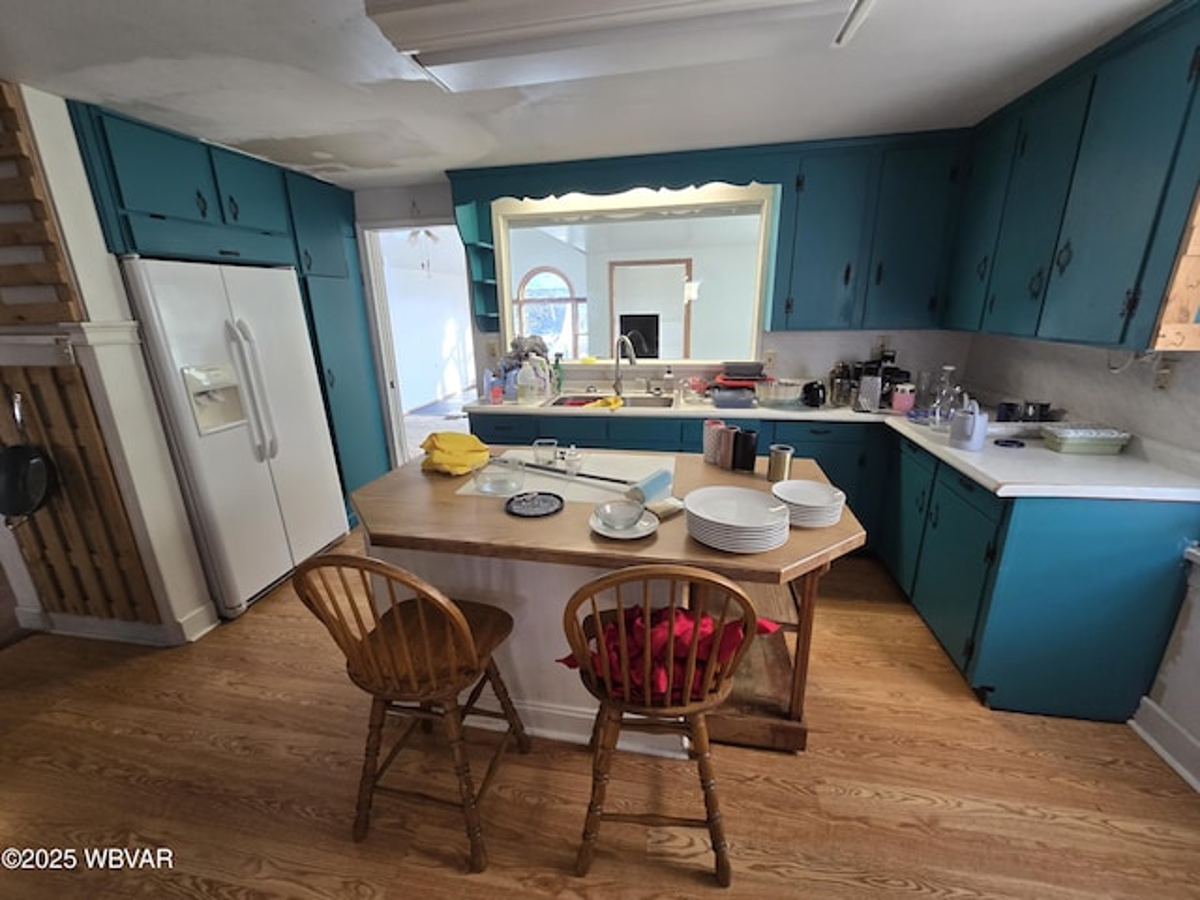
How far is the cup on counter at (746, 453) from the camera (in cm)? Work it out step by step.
Edge pixels: (746, 429), (744, 472)
Real size: about 16.0 cm
Size in the image = sqrt((746 - 744)^2 + (472 - 429)^2) = 43 px
Focal length: about 490 px
Distance = focal length * real size / size in the image = 490 * 16.0 / 43 = 182.3 cm
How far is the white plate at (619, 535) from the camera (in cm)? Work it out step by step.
Edge pixels: (588, 527), (659, 525)
Real size: about 19.9 cm
Size in the image = sqrt((659 - 588)^2 + (527 - 525)^2) = 71 px
Distance = focal length * real size / size in the image = 490 * 19.9 / 71 = 137.3 cm
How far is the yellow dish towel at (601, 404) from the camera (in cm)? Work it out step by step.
Edge pixels: (583, 405), (624, 402)
Real size: about 25.7 cm
Size in the image = sqrt((624 - 583)^2 + (405 - 402)^2) = 41 px
Distance = focal length * real size / size in the image = 490 * 25.7 / 41 = 307.1 cm
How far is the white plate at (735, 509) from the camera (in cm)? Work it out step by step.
Edge pixels: (684, 499), (788, 513)
Real size: about 30.8 cm
Size in the image = sqrt((788 - 684)^2 + (513 - 499)^2) = 105 px
Distance = focal length * real size / size in the image = 490 * 30.8 / 105 = 143.7 cm
